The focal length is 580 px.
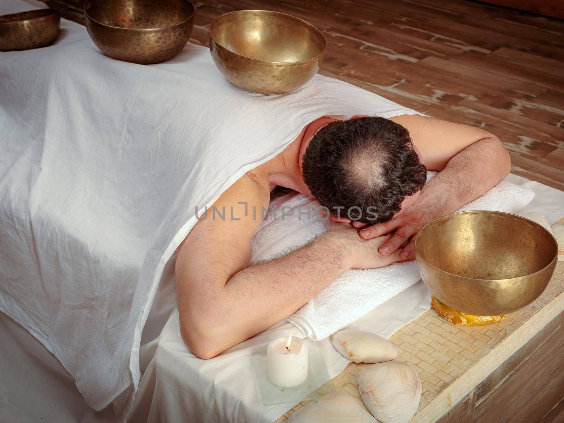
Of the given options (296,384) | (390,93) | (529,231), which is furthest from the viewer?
(390,93)

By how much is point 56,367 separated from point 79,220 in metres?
0.47

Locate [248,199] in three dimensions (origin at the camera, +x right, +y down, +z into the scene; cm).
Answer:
(-8, -3, 131)

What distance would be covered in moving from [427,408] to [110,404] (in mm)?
950

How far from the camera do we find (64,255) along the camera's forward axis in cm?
152

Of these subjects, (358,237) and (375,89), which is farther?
(375,89)

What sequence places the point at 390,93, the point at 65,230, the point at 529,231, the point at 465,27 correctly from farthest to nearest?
the point at 465,27, the point at 390,93, the point at 65,230, the point at 529,231

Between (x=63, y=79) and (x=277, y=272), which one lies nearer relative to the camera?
(x=277, y=272)

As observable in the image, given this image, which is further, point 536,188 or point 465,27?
point 465,27

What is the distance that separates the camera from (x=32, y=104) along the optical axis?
68.0 inches

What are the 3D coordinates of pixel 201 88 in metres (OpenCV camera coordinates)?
(-0.21, -0.32, 1.51)

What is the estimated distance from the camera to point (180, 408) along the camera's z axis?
3.52 ft

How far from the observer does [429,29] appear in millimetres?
3831

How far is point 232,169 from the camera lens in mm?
1296

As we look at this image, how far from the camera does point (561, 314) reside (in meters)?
1.16

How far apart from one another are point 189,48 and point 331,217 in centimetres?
84

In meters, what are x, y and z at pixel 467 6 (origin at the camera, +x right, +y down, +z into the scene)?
(1.36, -1.51, 4.26)

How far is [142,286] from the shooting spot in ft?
4.02

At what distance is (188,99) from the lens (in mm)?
1483

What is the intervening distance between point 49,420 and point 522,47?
328 cm

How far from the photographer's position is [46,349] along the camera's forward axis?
170cm

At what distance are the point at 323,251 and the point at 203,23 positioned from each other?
9.70 ft

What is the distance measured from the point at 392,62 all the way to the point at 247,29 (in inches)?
71.1
